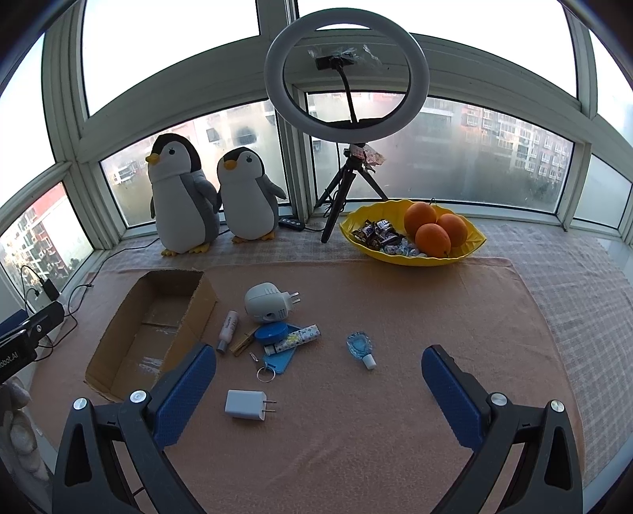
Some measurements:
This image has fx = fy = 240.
distance from camera to point [386, 407]?
265 mm
Camera distance of point [109, 256]?
613 mm
Work out whether point [277, 227] or point [373, 411] is the more distant one.
point [277, 227]
At what distance from the camera does point [441, 453] appear?
205 mm
Depth to point [133, 205], please.
637 mm
